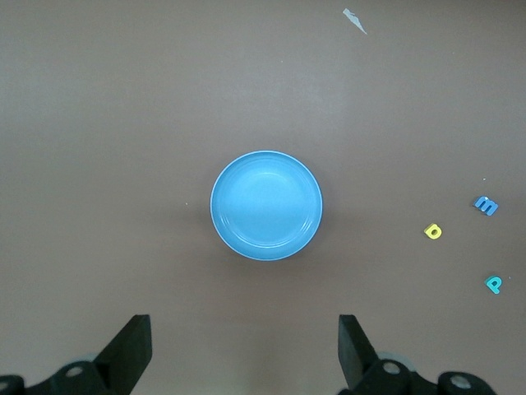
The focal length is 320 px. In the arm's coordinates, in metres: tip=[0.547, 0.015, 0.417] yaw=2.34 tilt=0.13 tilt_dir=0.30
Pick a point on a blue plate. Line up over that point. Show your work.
Blue plate: pixel (265, 201)
Going straight down, the gripper lands at: (272, 189)
Offset right in the picture ≈ -0.012 m
Offset up in the picture ≈ -0.021 m
Picture right, in the arm's axes = (cos(yaw), sin(yaw)) = (cos(2.34), sin(2.34)) = (-0.696, 0.718)
Picture up, in the arm's axes = (-sin(yaw), cos(yaw)) = (-0.718, -0.696)
Move = offset right · picture right + offset up · picture up = -0.012 · (-0.696, 0.718) + (-0.021) · (-0.718, -0.696) = (0.023, 0.006) m
Goal = tip + move = (0.547, 0.015) + (0.023, 0.006) = (0.570, 0.021) m
Distance to move = √(0.023² + 0.006²) = 0.024 m
Lined up before moving (within 0.02 m)? 0.024 ≥ 0.02, so no
